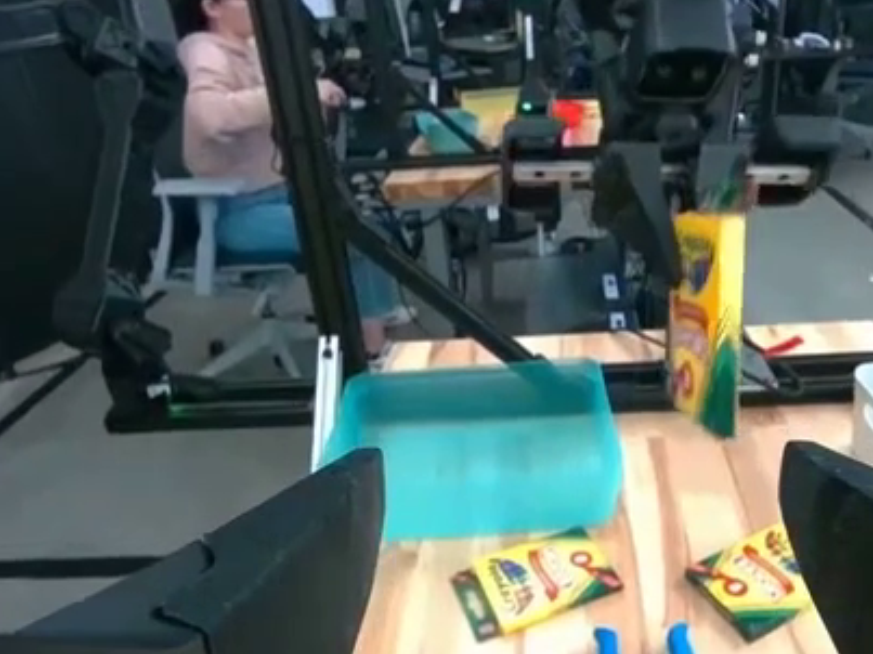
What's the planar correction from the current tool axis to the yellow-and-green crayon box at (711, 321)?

right: 2.9 in and down: 1.7 in

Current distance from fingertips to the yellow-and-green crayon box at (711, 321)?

9.4 in

